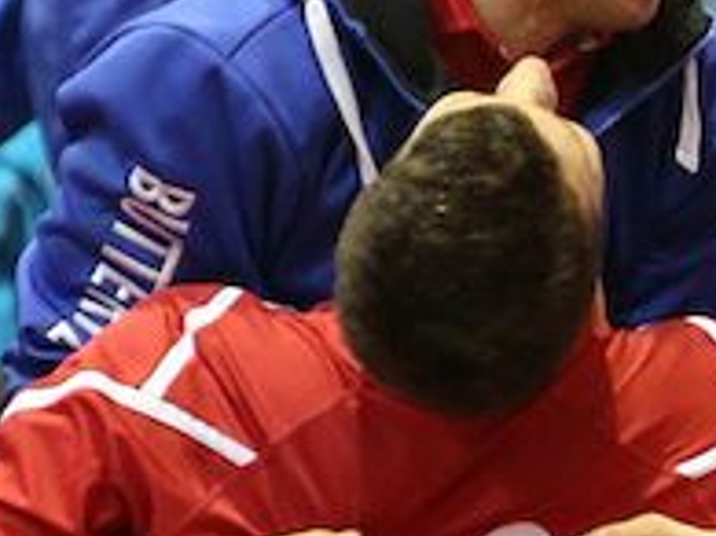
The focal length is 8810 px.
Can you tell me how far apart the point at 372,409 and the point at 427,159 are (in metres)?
0.30

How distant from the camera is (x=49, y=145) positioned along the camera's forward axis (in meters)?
9.89

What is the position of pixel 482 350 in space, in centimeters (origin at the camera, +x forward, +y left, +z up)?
(692, -10, -6)

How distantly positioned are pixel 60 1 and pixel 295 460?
2.68 m

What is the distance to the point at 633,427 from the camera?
283 inches

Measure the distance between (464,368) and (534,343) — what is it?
0.06 meters

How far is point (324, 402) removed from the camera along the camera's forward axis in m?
7.13

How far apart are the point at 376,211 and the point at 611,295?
1.06 metres

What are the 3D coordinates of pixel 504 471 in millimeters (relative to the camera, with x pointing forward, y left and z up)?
(7156, -119, -166)

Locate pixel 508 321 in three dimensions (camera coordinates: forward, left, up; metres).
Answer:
(6.90, -0.12, -0.04)

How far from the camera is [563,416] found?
282 inches

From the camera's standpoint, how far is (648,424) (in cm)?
718

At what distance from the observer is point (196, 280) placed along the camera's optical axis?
774 cm

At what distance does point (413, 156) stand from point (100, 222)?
0.90 meters

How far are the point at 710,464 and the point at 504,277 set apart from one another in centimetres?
41

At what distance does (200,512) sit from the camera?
7.11 metres

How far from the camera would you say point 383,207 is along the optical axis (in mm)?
6902

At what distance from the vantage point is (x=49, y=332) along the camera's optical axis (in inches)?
314
